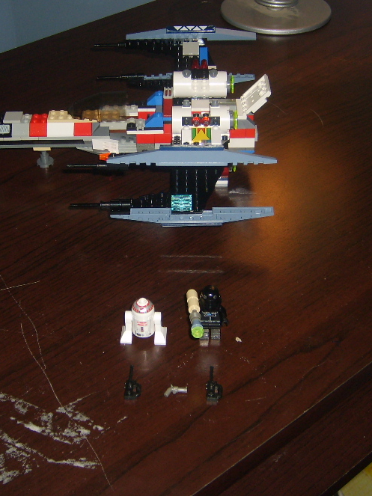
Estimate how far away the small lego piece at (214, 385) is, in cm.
51.7
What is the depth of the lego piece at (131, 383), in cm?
51.9
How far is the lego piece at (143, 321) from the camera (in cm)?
54.4
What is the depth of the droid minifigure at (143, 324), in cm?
54.4
